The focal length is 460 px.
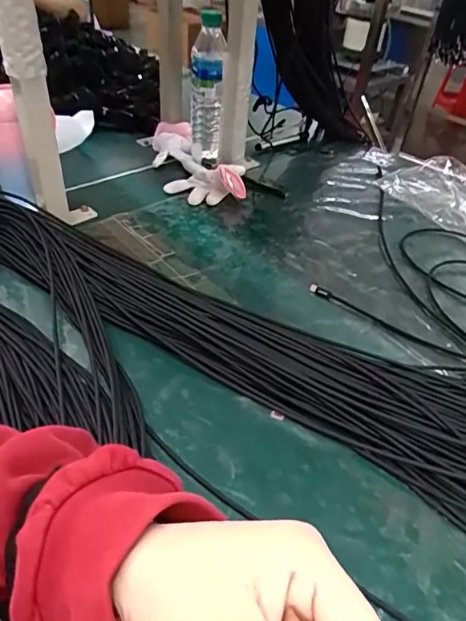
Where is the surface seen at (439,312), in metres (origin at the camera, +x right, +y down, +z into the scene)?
(0.263, 0.003, 0.591)

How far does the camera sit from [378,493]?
0.389 meters

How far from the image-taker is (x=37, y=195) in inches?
25.42

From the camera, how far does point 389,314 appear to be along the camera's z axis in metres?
0.577

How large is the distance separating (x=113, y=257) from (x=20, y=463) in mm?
364

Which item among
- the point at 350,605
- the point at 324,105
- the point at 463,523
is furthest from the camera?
the point at 324,105

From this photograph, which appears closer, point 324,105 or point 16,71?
point 16,71

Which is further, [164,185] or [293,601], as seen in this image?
[164,185]

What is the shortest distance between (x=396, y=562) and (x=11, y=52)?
1.889ft

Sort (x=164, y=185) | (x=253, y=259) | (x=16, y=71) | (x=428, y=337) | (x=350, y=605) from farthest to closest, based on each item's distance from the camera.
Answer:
(x=164, y=185), (x=253, y=259), (x=428, y=337), (x=16, y=71), (x=350, y=605)

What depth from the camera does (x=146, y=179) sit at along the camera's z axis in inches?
30.87

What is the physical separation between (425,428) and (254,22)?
2.131ft

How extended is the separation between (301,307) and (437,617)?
33.1 cm

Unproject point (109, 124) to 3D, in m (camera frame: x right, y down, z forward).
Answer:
(-0.245, -0.369, 0.921)

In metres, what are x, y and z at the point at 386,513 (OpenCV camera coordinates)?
(0.125, 0.165, 0.377)

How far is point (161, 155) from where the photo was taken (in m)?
0.811

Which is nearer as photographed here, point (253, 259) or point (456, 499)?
point (456, 499)

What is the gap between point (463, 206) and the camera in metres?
0.795

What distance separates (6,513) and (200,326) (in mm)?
296

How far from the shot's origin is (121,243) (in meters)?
0.619

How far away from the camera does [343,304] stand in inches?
22.92

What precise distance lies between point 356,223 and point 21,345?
525 mm

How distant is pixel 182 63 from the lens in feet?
3.100
